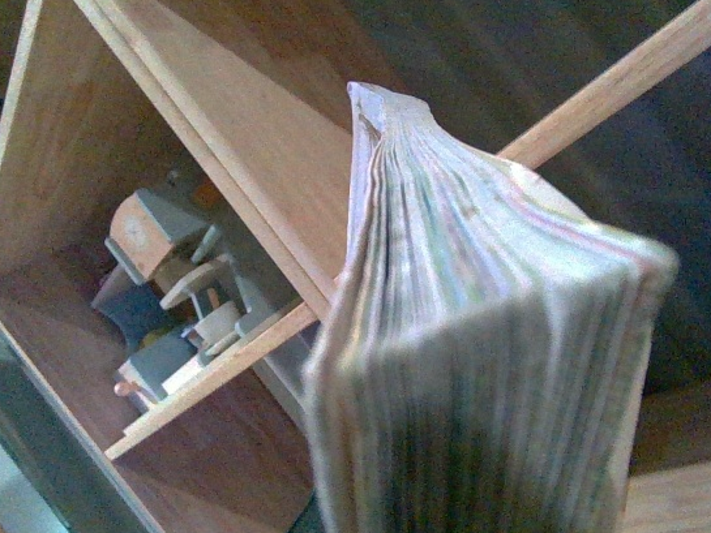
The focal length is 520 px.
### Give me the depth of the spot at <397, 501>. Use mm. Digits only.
65

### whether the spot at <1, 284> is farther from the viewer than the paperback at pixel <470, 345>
yes

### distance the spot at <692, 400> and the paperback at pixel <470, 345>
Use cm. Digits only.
64.9

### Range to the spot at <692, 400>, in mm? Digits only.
578

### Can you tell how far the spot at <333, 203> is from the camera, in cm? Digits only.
41.9

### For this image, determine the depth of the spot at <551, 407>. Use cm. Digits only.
6.6

